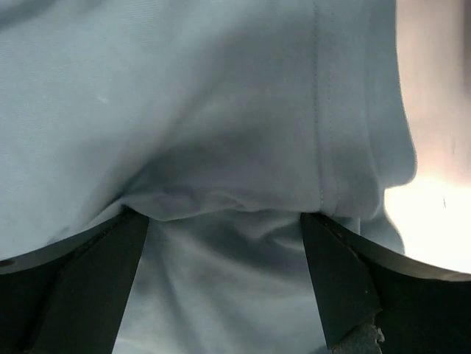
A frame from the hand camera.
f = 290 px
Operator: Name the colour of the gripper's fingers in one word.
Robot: Black
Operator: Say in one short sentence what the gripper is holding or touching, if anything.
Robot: The gripper is touching a piece of soft, blue-grey fabric.
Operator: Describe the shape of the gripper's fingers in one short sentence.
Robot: The fingers are roughly wedge-shaped, narrowing towards their tips.
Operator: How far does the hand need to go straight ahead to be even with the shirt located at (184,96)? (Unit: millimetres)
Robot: About 20mm.
